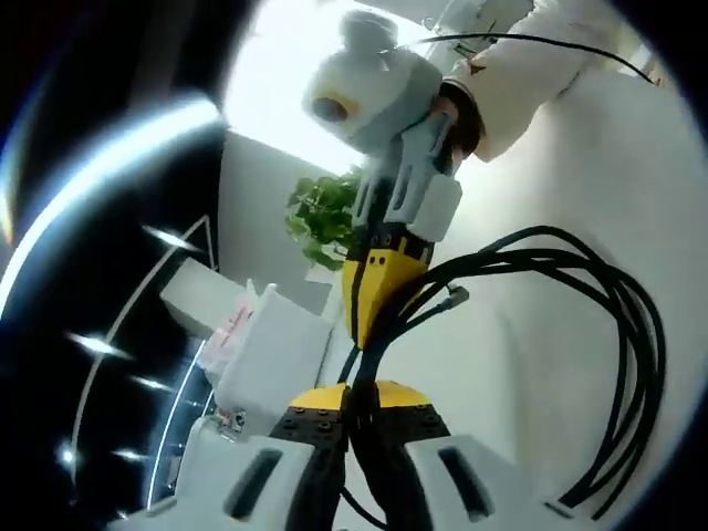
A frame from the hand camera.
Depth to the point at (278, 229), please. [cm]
roughly 290.1 cm
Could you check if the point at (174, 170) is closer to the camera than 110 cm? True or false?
false
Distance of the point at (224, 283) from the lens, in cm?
roughly 272.5 cm
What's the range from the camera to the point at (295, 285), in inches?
roughly 141.7 in
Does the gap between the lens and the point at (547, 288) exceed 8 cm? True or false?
true
